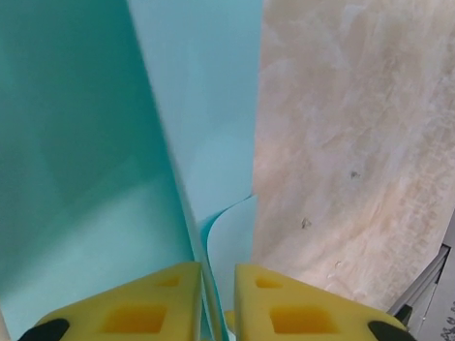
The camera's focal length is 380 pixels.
the turquoise paper at (58, 100) left or right of hand ... left
TCP vertical move in camera frame for the turquoise paper at (58, 100) ... up
the turquoise paper at (58, 100) distance from viewpoint ... 8.7 cm
